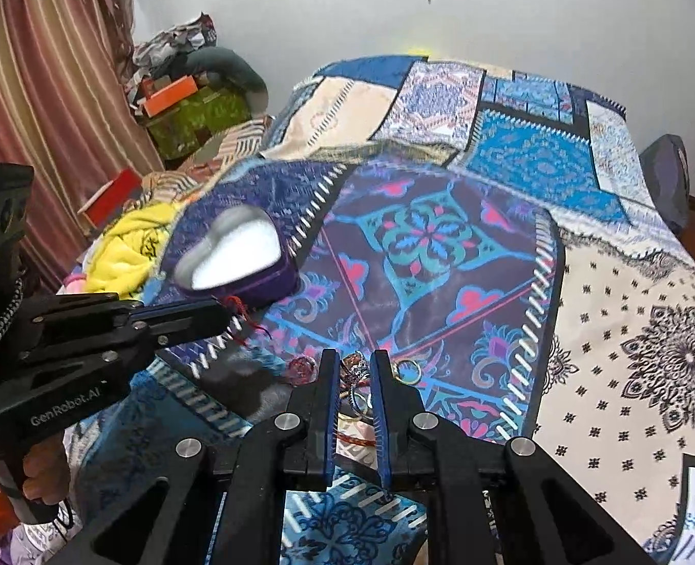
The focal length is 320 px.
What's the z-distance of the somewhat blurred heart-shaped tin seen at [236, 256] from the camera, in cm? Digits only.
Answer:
24.4
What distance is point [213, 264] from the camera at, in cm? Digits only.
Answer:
24.5
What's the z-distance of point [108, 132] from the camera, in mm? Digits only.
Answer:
1235
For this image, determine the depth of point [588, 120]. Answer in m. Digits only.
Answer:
0.412
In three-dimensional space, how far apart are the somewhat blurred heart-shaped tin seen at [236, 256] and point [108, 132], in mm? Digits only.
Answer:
1781
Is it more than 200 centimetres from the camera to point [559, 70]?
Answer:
No
